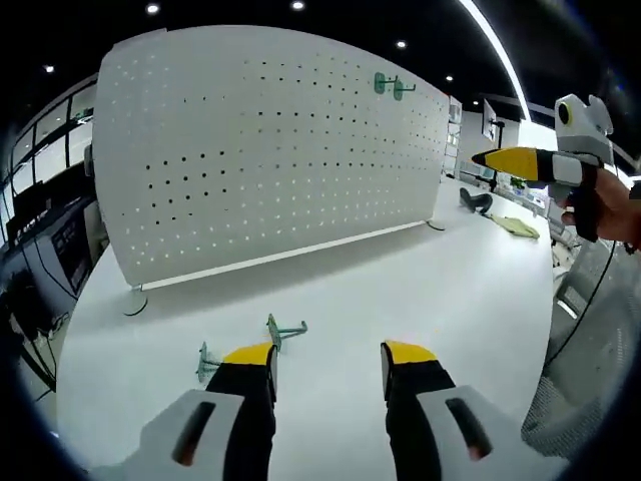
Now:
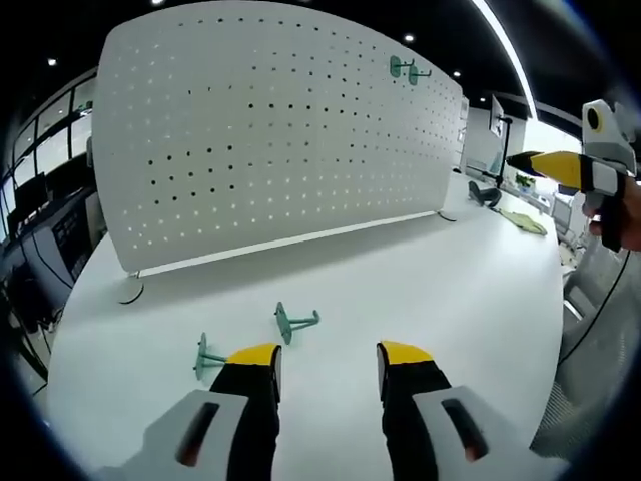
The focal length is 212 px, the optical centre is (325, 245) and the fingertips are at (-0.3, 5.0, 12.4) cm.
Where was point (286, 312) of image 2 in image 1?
[276, 323]
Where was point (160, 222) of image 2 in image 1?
[161, 241]
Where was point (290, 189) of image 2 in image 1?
[283, 207]
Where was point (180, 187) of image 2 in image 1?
[179, 208]
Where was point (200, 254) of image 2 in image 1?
[199, 269]
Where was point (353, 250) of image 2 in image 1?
[343, 262]
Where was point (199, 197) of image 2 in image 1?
[198, 216]
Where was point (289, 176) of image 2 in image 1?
[281, 195]
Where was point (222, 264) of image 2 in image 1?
[220, 278]
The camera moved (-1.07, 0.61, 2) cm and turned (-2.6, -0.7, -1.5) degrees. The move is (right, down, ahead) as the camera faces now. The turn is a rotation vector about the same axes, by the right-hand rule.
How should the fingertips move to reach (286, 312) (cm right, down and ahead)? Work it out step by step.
Match in image 1: (276, 323)
Lens distortion: small
With the camera's turn undone = (276, 323) rotated by (2.6, 0.7, 1.5) degrees = (278, 311)
Disparity in x = 278 - 286 = -8 px, too small to triangulate
Estimated depth ≈ 21.1 cm
Right of the camera ≈ -4.1 cm
Down from the camera ≈ 7.0 cm
Offset = (right, down, depth) - fingertips = (-4.1, 7.0, 21.1) - (-0.3, 5.0, 12.4) = (-3.8, 2.0, 8.7) cm
If I closed now, would that point be between the fingertips? no
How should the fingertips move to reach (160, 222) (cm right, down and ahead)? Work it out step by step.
Match in image 1: (161, 241)
Lens distortion: too large to triangulate
Estimated depth ≈ 21.1 cm
Right of the camera ≈ -21.2 cm
Down from the camera ≈ -2.9 cm
Offset = (right, down, depth) - fingertips = (-21.2, -2.9, 21.1) - (-0.3, 5.0, 12.4) = (-20.9, -7.9, 8.7) cm
If I closed now, would that point be between the fingertips? no
